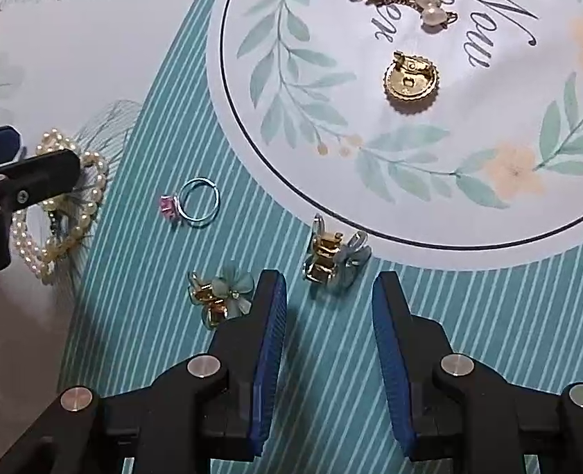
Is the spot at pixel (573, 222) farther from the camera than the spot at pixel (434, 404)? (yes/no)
yes
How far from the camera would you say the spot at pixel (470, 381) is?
76 millimetres
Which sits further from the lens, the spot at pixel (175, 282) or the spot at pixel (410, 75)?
the spot at pixel (175, 282)
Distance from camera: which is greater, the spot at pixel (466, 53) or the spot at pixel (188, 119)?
the spot at pixel (188, 119)
